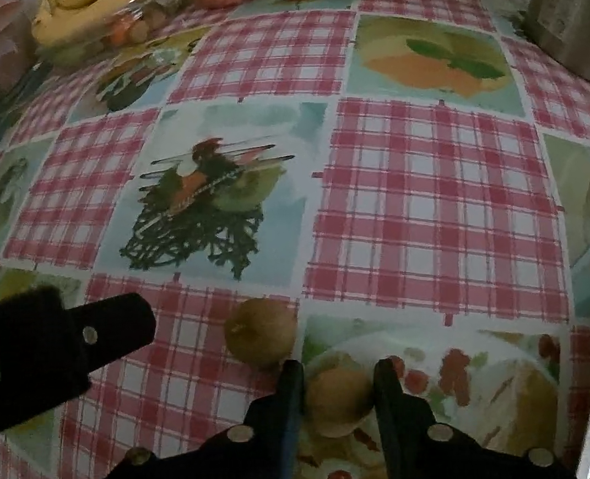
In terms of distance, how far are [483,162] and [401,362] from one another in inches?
4.33

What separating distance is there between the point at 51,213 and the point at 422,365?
0.247m

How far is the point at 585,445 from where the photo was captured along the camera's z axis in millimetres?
63

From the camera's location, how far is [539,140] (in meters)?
0.154

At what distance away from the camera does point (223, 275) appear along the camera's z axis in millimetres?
148

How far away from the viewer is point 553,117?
0.526 feet

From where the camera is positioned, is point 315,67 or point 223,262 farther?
point 315,67

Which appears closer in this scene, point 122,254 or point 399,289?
point 399,289

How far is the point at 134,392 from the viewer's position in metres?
0.131

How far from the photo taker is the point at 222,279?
0.147m

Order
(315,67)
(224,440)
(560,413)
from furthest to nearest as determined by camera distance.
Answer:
1. (315,67)
2. (560,413)
3. (224,440)

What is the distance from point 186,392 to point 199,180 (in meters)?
0.107

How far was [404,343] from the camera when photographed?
12.1 centimetres

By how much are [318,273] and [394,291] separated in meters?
0.032

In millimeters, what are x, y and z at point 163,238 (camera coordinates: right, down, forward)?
(-67, -2, 164)

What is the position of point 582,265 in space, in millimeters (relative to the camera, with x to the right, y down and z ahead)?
(137, 7, 119)

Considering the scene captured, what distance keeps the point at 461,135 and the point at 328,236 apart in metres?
0.095

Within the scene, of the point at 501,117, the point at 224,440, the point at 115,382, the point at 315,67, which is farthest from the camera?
the point at 315,67

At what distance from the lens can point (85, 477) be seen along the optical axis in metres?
0.114

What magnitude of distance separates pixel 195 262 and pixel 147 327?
0.185 ft

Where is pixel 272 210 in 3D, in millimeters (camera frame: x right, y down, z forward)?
(-10, -14, 159)

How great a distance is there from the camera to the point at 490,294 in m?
0.123

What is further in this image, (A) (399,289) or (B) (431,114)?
(B) (431,114)
